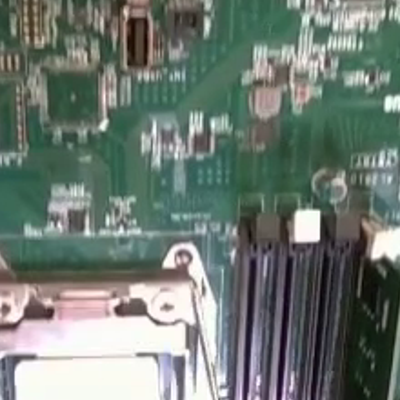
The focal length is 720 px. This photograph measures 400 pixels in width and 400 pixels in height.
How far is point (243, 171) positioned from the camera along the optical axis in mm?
202

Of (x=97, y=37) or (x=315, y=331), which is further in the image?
(x=315, y=331)

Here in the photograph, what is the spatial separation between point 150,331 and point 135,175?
4.5 cm

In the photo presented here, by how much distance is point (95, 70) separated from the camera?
188 mm

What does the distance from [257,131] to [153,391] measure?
81 mm

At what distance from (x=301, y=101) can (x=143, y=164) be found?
45mm

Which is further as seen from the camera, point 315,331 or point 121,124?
point 315,331

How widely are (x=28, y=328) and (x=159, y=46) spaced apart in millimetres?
86

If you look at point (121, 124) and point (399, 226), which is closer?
point (121, 124)

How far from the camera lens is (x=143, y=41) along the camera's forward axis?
177 mm

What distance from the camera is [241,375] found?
0.218m

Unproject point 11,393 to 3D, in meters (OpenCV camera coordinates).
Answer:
(-0.055, 0.057, 0.204)

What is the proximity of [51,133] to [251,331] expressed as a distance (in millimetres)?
82

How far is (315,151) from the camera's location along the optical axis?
0.668 feet

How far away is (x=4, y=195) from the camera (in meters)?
0.194

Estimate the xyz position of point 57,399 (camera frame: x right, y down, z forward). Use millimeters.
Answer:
(-42, 59, 206)

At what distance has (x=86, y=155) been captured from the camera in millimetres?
194

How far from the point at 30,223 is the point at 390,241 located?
0.095 meters

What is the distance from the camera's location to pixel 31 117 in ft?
0.620

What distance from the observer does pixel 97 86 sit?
7.46 inches

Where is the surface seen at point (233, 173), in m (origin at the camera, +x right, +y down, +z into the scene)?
(0.009, -0.007, 0.202)
